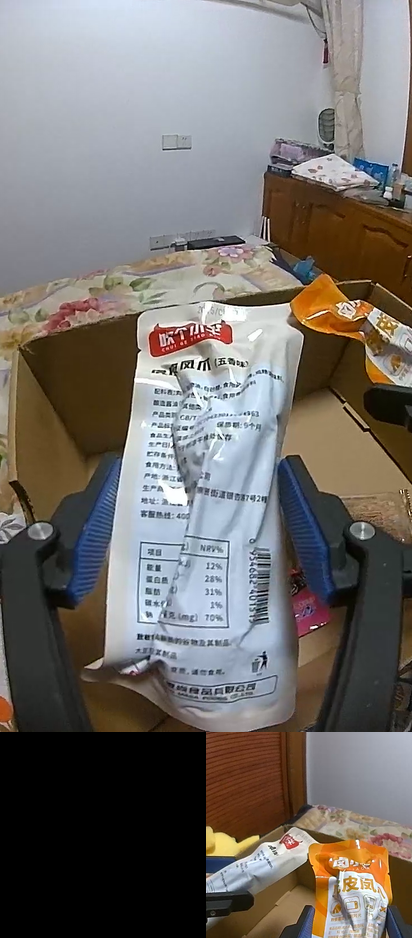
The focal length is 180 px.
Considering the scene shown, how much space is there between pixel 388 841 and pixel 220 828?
93.5 cm

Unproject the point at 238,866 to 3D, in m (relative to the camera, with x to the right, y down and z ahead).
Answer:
(-0.063, 0.025, 0.149)

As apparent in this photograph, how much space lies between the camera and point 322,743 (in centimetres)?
191.8

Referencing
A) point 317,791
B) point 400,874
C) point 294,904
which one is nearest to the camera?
point 400,874

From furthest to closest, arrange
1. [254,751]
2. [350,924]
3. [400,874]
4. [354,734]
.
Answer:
[354,734]
[254,751]
[400,874]
[350,924]

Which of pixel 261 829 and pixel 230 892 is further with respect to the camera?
pixel 261 829

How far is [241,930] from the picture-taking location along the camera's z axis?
0.25 m

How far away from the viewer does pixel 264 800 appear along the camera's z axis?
1.07 m

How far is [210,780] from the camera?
29.29 inches

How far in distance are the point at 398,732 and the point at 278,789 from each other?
4.142ft

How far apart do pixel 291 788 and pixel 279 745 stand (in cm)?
31.8

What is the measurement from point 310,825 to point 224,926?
825mm

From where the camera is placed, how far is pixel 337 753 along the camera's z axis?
187.5 centimetres

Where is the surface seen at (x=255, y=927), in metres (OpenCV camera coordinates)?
(-0.097, 0.149, 0.265)

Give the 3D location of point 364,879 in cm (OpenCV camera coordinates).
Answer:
(3.5, 2.8, 10.8)

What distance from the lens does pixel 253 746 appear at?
0.89m

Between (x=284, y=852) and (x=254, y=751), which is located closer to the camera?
(x=284, y=852)

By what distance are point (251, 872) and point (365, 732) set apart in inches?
75.00

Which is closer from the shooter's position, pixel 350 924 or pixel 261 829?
pixel 350 924

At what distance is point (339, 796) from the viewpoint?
82.68 inches

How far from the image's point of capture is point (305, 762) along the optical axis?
209.2 cm

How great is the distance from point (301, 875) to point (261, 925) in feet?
0.39

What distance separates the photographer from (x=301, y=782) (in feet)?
6.89
